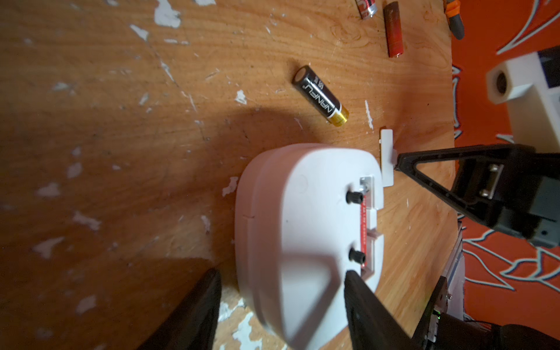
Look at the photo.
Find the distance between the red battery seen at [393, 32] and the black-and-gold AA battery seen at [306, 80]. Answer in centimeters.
16 centimeters
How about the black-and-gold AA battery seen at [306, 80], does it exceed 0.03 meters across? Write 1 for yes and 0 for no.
0
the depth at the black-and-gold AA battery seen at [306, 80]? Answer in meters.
0.12 meters
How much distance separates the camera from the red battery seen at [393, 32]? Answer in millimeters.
208 millimeters
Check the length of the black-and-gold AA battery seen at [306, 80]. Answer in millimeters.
50 millimeters
